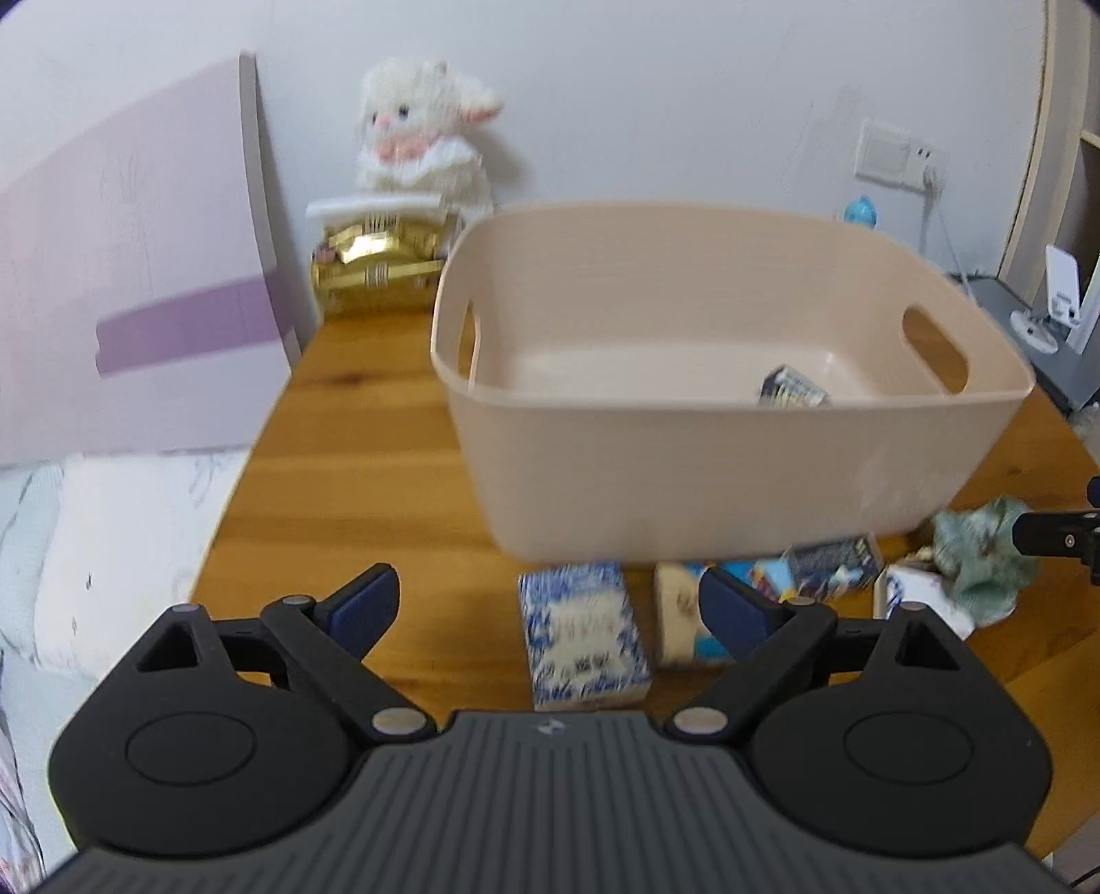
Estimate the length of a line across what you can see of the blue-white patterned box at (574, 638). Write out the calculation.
True span ≈ 4.8 cm
Edges: (525, 646), (639, 629)
Span in pixels = √((639 − 525)² + (646 − 629)²) = 115 px
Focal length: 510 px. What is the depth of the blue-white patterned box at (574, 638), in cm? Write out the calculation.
Distance = focal length × true span / span in pixels = 510 × 4.8 / 115 = 21.3 cm
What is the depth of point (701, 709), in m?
0.06
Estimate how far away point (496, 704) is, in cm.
20.4
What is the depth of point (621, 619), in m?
0.21
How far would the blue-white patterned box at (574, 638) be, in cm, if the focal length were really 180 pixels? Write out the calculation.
Distance = focal length × true span / span in pixels = 180 × 4.8 / 115 = 7.5 cm
